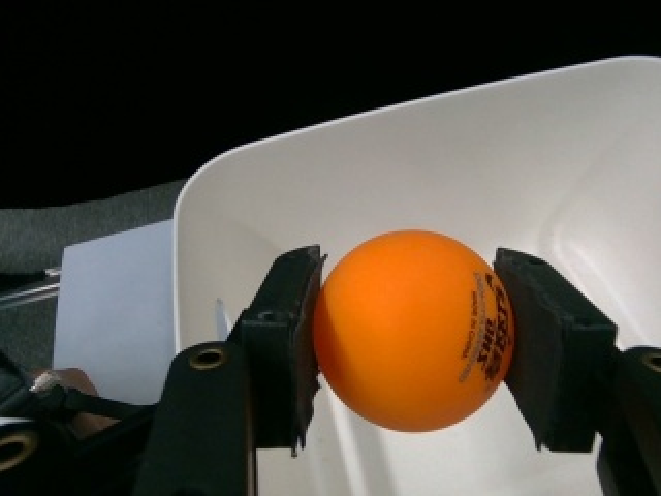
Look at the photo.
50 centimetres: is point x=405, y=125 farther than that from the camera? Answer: nope
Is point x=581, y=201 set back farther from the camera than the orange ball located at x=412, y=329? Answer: yep
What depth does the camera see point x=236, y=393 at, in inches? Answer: about 2.4 inches
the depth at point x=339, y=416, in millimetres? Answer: about 280 millimetres
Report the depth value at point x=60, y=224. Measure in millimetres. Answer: about 1330 millimetres
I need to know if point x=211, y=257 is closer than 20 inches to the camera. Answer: yep
